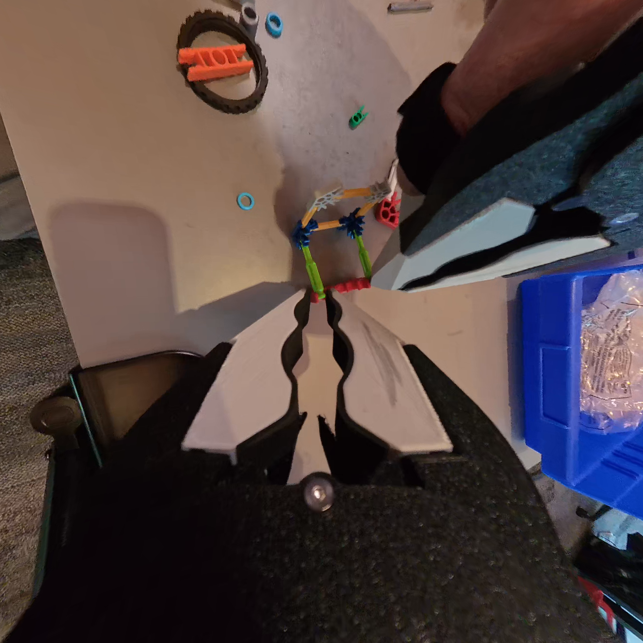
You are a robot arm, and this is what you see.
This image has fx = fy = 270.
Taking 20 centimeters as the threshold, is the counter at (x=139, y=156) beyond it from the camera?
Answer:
no
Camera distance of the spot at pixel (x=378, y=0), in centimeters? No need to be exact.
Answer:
about 18 centimeters
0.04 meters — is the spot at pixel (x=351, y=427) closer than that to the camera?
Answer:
no
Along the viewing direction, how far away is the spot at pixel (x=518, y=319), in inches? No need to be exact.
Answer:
about 11 inches
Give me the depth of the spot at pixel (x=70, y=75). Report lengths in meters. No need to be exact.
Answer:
about 0.12 meters
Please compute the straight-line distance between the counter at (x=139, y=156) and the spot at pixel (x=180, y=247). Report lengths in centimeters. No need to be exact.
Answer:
about 5 centimeters
